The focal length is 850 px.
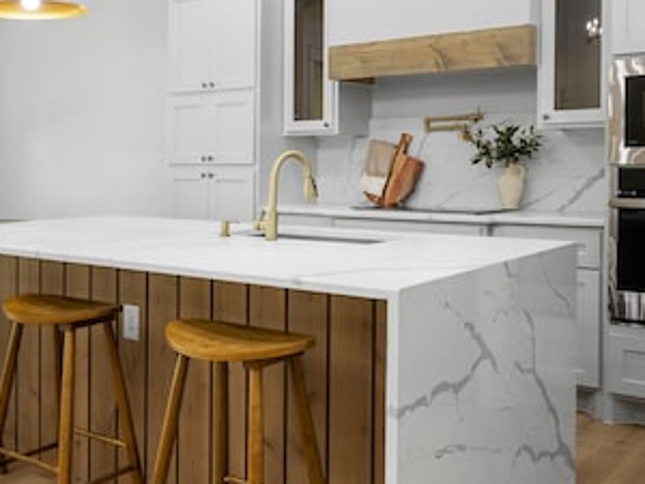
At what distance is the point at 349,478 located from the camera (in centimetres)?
248

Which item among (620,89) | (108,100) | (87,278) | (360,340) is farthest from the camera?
(108,100)

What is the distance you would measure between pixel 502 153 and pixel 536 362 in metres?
2.06

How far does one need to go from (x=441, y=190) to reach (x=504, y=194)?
438 mm

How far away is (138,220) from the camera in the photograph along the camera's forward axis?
3.67m

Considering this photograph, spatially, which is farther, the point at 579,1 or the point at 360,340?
the point at 579,1

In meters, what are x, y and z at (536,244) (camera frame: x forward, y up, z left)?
(2.89, 0.00, -0.69)

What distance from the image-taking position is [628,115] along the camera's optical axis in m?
3.76

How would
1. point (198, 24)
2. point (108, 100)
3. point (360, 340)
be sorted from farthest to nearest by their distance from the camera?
1. point (108, 100)
2. point (198, 24)
3. point (360, 340)

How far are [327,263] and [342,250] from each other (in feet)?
1.13

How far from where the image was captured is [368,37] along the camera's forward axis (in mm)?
4608

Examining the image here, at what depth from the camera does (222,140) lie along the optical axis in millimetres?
5110

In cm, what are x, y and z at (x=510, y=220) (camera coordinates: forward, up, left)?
(414, 11, -88)

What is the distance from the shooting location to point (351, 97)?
491 cm

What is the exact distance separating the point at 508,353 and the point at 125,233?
4.69ft

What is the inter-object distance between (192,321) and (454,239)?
1017 mm

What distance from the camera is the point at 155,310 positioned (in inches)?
112

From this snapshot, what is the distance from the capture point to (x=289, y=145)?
204 inches

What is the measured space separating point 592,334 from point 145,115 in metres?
3.42

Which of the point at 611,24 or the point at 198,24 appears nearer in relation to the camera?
the point at 611,24

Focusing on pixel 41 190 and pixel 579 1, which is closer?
pixel 579 1

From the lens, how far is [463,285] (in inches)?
87.3

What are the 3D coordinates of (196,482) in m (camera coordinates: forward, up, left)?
(2.82, -0.78, 0.41)
